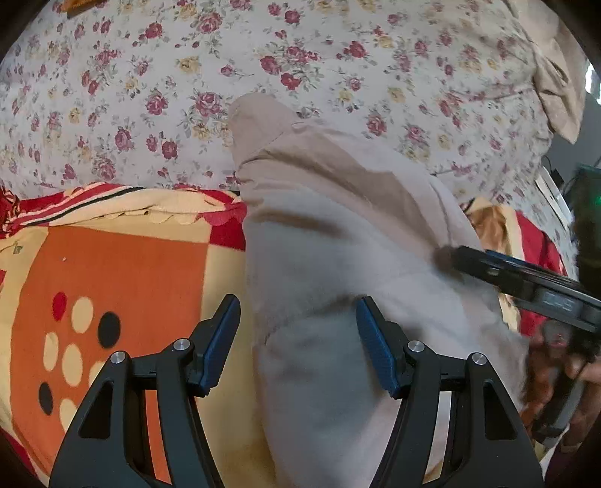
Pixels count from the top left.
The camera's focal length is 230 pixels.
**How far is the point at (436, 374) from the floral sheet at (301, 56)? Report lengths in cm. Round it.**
30 cm or so.

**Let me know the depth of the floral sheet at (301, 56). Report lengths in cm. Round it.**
Around 20 cm.

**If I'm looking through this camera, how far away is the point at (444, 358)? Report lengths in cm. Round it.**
About 7 cm.

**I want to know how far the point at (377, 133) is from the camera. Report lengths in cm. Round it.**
The camera is 25 cm from the point at (377, 133).

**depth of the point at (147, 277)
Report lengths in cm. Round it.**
18 cm from the camera.

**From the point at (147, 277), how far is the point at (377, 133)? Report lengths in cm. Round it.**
30 cm

